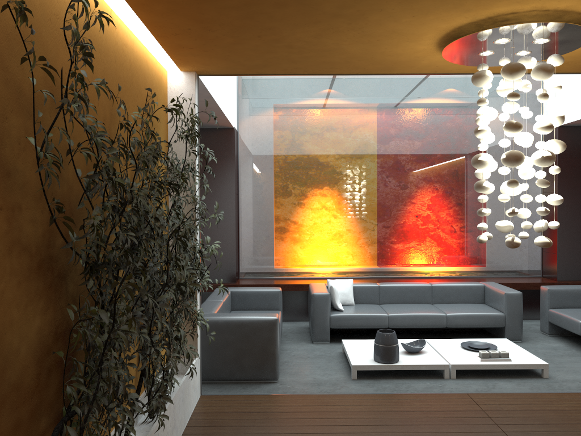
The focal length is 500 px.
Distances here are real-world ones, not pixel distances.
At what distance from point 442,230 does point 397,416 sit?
181 inches

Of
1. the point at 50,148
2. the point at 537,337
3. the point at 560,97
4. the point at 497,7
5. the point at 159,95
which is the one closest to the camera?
the point at 50,148

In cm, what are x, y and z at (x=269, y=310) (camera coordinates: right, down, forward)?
(-29, 125, 680)

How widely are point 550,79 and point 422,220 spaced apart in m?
2.99

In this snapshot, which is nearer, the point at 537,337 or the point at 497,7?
the point at 497,7

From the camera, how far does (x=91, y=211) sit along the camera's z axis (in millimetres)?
2782

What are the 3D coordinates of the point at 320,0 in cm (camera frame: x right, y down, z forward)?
(18, -130, 301)

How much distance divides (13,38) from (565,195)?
25.8ft

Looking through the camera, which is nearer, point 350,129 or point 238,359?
point 238,359

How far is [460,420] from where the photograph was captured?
13.5 feet

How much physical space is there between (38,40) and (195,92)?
7.84 feet

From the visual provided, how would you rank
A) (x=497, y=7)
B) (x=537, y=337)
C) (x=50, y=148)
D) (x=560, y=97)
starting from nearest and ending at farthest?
(x=50, y=148), (x=497, y=7), (x=537, y=337), (x=560, y=97)

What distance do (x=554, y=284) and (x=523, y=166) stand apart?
4636mm

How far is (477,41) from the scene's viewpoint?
3566 millimetres

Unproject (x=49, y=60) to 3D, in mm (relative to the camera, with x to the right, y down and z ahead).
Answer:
(-1102, -719, 2298)

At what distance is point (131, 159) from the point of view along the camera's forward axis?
265 centimetres

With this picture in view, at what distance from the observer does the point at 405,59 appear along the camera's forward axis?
4.22m

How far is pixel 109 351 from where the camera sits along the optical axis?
6.07 ft

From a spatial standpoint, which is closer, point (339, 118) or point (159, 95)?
point (159, 95)

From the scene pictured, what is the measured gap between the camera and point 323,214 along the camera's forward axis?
8240 millimetres

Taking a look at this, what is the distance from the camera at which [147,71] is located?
3.91 m

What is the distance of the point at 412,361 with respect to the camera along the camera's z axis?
526cm

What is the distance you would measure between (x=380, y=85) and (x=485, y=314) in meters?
3.95
